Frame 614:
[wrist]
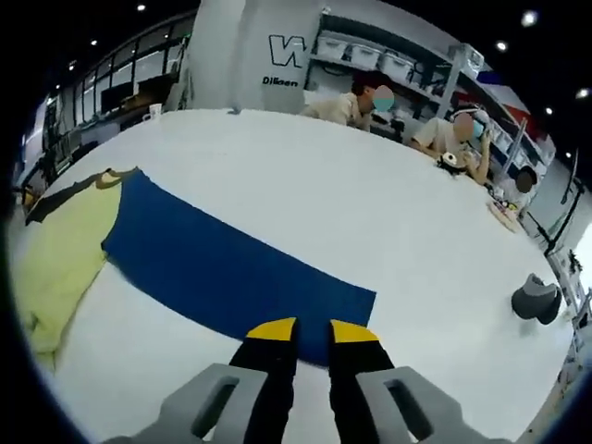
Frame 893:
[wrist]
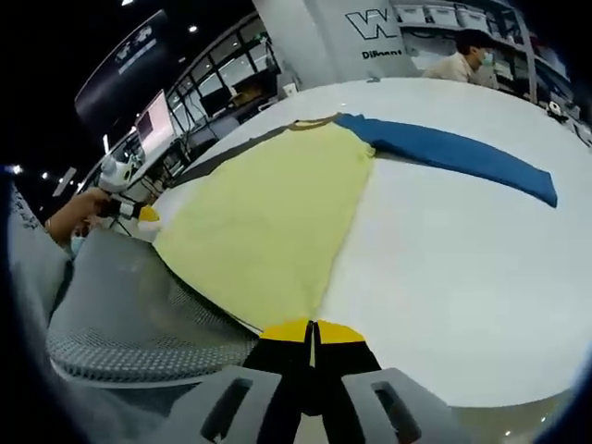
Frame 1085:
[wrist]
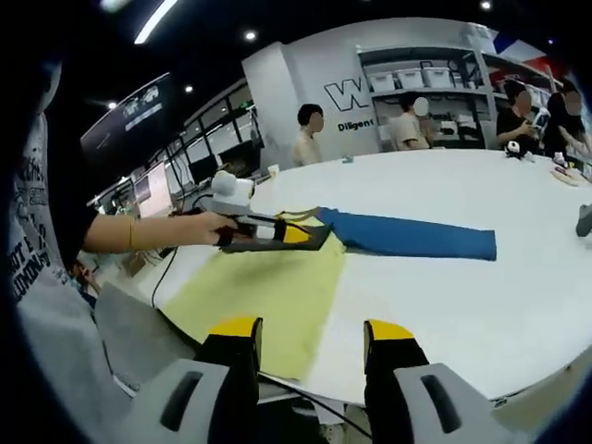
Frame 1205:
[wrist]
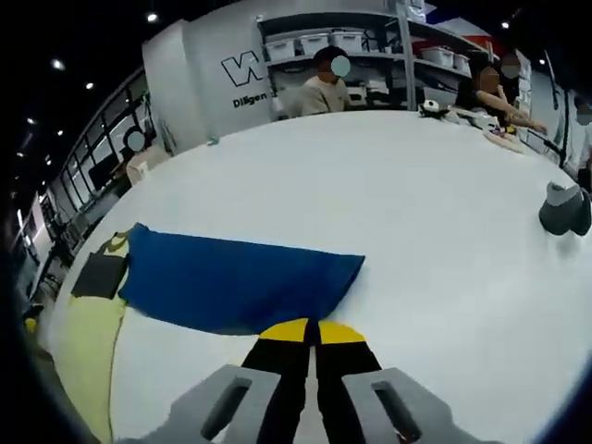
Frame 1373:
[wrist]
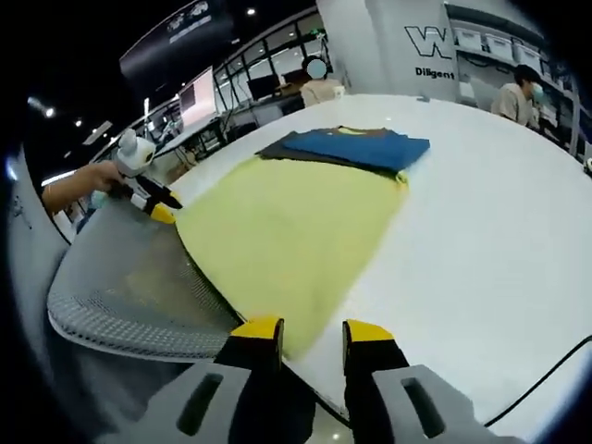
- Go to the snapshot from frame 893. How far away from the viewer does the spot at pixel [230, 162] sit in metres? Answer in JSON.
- {"estimate_m": 0.418}
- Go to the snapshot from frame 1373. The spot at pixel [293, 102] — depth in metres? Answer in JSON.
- {"estimate_m": 2.023}
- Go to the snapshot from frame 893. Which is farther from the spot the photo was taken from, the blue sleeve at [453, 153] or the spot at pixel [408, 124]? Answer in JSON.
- {"estimate": "spot at pixel [408, 124]"}
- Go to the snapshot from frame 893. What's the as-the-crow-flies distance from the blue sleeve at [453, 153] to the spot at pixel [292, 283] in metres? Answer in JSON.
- {"estimate_m": 0.268}
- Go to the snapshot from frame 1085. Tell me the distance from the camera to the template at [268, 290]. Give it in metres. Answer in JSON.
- {"estimate_m": 0.330}
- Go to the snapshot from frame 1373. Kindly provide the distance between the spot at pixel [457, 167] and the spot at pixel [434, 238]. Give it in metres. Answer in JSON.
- {"estimate_m": 0.177}
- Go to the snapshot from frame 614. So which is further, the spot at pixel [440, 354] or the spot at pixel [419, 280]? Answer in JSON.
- {"estimate": "spot at pixel [419, 280]"}
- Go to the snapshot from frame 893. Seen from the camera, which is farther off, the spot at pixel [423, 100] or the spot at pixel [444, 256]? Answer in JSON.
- {"estimate": "spot at pixel [423, 100]"}
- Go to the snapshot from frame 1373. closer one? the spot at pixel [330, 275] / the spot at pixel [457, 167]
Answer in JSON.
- {"estimate": "spot at pixel [330, 275]"}
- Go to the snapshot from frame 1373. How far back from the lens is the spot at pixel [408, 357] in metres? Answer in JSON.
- {"estimate_m": 0.103}
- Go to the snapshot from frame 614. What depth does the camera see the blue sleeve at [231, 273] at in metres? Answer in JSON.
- {"estimate_m": 0.177}
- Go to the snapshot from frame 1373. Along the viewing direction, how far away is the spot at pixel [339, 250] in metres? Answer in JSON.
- {"estimate_m": 0.187}
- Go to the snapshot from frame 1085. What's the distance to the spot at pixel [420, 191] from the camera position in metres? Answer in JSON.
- {"estimate_m": 0.490}
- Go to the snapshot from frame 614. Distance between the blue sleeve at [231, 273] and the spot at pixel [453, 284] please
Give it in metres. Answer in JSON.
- {"estimate_m": 0.290}
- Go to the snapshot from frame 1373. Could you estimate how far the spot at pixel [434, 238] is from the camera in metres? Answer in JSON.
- {"estimate_m": 0.166}
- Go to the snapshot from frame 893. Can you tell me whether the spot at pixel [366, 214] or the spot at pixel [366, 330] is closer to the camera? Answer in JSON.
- {"estimate": "spot at pixel [366, 330]"}
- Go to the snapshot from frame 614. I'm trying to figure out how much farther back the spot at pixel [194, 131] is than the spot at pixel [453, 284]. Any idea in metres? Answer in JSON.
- {"estimate_m": 0.259}
